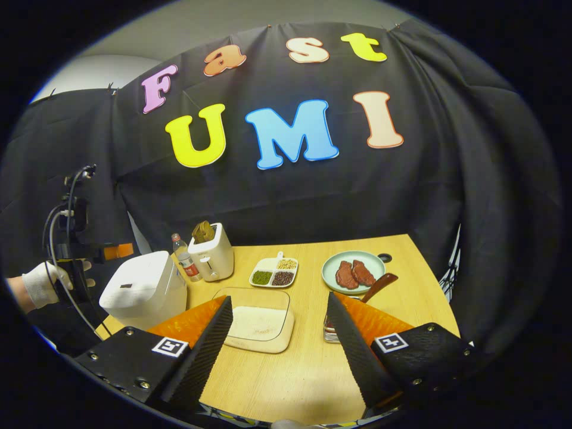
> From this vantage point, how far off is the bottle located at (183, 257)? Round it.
0.61 m
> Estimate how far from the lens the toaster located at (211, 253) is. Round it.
0.59 m
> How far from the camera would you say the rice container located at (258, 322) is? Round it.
0.43 m
